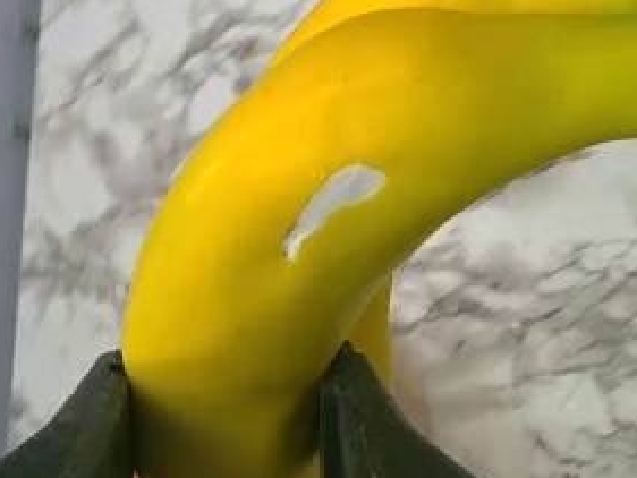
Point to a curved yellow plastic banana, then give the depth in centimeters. <459, 103>, 10.5 cm
